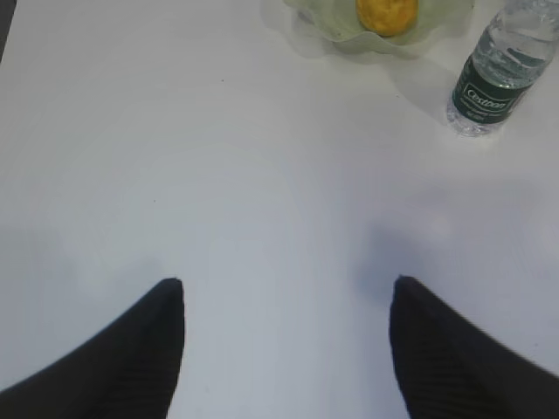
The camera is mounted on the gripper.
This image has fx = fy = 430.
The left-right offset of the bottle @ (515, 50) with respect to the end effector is 18.4 centimetres to the right.
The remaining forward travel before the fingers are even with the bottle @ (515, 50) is 26.4 centimetres.
